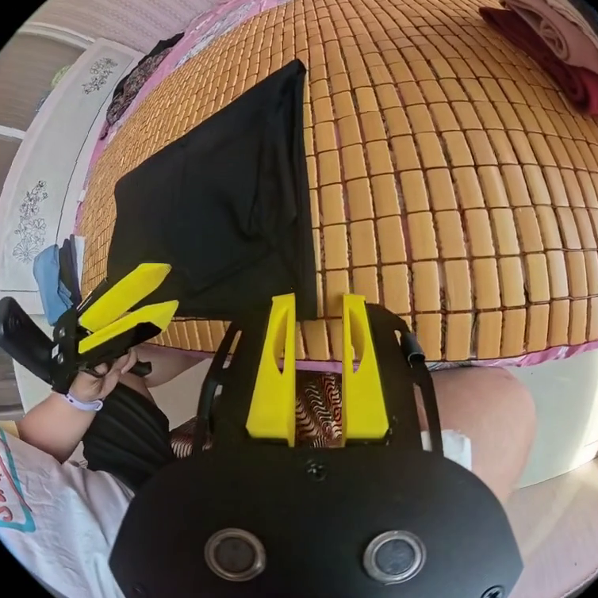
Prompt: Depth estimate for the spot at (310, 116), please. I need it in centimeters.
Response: Measured from the camera, the spot at (310, 116) is 17.3 cm away.

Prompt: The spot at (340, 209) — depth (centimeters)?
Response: The spot at (340, 209) is at a depth of 16.2 cm.

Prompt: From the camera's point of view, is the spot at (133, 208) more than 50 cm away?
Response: Nope

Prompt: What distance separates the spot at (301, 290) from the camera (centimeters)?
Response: The z-distance from the camera to the spot at (301, 290) is 17.4 cm.

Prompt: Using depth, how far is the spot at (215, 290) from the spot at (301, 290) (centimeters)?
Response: The straight-line distance between the spot at (215, 290) and the spot at (301, 290) is 9.7 cm.

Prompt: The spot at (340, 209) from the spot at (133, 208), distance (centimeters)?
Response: A straight line from the spot at (340, 209) to the spot at (133, 208) would be 36.4 cm long.

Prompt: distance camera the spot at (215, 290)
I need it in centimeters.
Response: By my estimate, the spot at (215, 290) is 21.7 cm from the camera.

